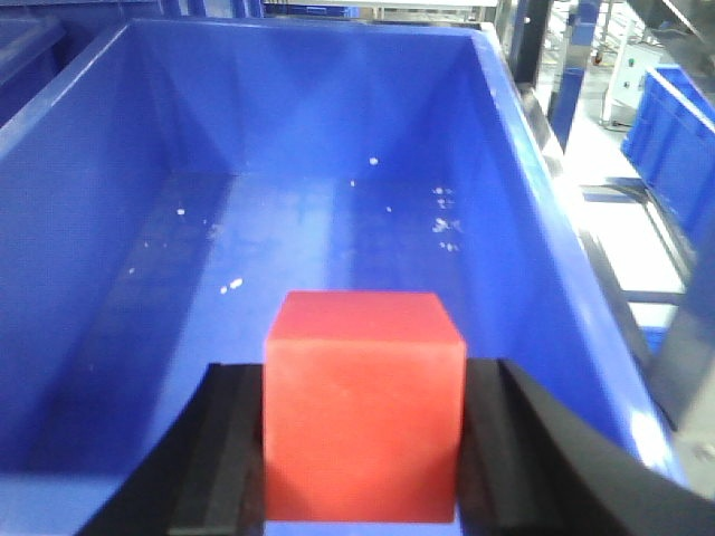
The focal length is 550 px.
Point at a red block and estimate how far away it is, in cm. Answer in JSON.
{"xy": [363, 373], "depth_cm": 9.3}
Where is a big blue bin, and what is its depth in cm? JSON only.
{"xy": [207, 168], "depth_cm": 62.7}
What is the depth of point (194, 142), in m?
0.61
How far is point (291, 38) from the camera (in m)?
0.54
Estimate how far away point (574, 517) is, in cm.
6.9
